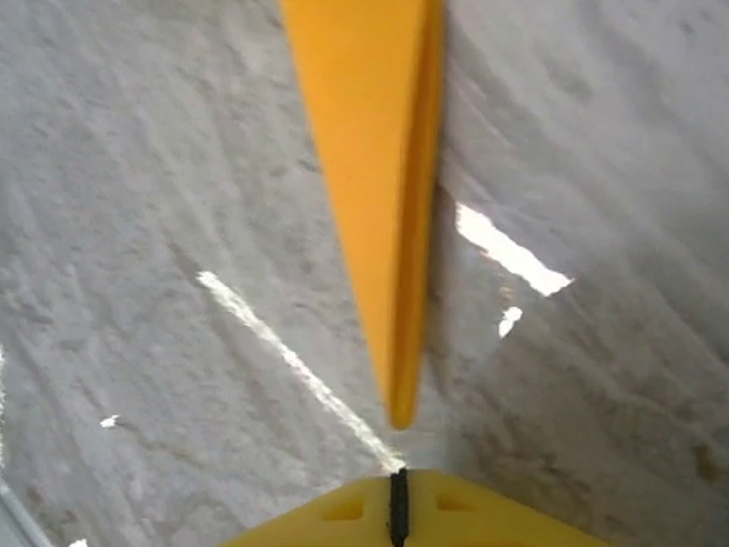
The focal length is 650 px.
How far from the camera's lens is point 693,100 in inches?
2.57

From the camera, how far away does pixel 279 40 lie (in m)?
0.097

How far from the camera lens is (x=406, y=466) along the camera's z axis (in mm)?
104

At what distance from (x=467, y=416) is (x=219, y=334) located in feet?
0.174

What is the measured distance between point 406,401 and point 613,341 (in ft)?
0.105

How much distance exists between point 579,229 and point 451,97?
0.023 metres

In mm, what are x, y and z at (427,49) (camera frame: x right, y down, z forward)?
(8, -28, 80)

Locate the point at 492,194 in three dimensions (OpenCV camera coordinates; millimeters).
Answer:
(16, -10, 82)

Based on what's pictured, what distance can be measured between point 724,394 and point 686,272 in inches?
0.57

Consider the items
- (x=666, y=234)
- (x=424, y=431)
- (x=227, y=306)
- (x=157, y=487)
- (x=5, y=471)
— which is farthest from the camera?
(x=5, y=471)

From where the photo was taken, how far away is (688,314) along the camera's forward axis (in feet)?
0.234

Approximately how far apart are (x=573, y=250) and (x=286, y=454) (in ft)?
0.228

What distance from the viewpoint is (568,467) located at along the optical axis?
0.283ft

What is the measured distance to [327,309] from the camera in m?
0.105

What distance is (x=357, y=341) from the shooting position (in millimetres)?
104

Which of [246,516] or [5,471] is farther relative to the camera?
[5,471]

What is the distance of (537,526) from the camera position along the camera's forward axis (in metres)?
0.073

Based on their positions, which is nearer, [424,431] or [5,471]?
[424,431]

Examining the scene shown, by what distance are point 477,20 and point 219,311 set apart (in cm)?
7.2

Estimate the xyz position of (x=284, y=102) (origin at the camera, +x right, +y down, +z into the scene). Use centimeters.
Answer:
(-1.2, -2.6, 10.0)

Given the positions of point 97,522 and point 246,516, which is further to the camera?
point 97,522

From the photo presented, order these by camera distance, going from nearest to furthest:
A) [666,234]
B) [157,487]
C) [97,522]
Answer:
[666,234] → [157,487] → [97,522]

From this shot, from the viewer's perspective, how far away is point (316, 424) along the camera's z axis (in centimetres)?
11.5
